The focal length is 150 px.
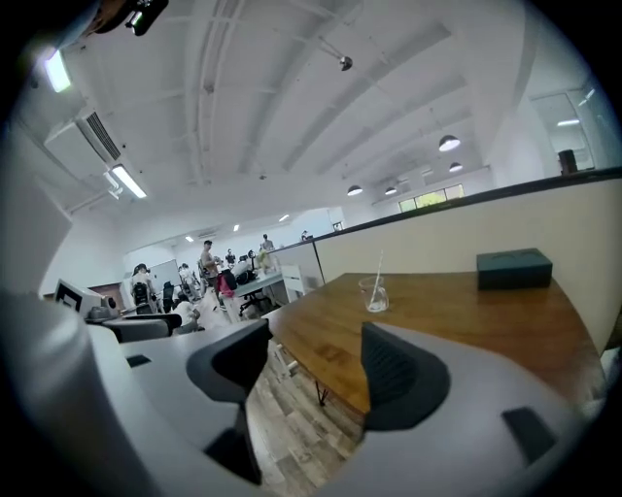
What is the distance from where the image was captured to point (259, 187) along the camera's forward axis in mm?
4131

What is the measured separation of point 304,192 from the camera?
4771 millimetres

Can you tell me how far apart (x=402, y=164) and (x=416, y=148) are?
2.979 ft

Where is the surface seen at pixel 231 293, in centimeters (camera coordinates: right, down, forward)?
(-77.8, 43.2, 126.9)

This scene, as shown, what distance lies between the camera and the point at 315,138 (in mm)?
3203

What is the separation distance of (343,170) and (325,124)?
217.3cm

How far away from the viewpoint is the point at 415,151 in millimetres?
3785

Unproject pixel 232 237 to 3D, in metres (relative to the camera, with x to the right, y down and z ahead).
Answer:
(-2.857, -0.409, 4.836)

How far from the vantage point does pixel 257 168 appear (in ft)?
12.48

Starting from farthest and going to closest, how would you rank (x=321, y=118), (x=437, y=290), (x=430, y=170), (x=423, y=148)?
(x=430, y=170)
(x=423, y=148)
(x=321, y=118)
(x=437, y=290)

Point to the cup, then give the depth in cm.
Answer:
[376, 296], 41.7 cm

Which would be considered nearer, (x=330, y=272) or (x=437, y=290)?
(x=437, y=290)

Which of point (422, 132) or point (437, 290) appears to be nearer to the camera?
point (437, 290)

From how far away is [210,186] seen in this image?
11.397ft

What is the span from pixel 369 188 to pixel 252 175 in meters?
4.81

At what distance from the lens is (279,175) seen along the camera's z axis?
14.369ft

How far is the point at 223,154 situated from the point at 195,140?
0.90m

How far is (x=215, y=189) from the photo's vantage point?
354.6 centimetres
